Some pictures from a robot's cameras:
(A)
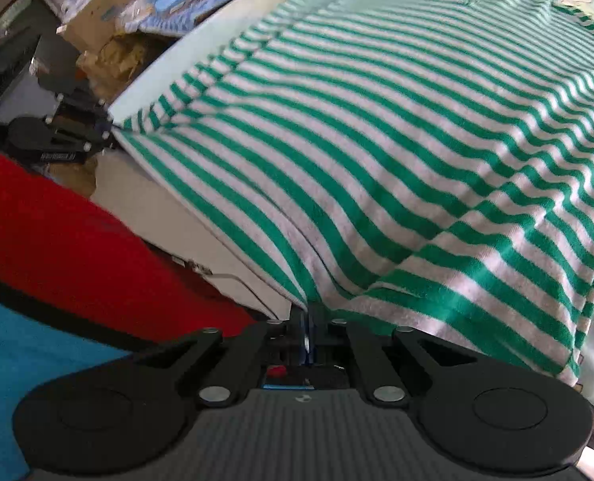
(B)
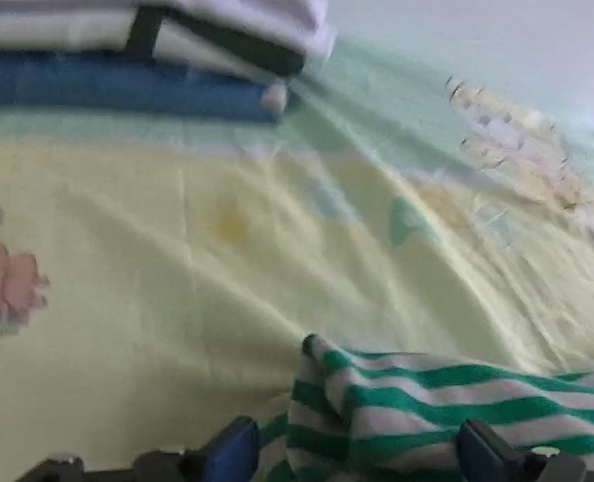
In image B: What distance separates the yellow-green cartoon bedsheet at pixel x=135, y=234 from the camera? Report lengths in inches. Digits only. 10.3
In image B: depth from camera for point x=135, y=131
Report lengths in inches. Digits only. 12.8
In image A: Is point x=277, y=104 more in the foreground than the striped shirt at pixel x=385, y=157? No
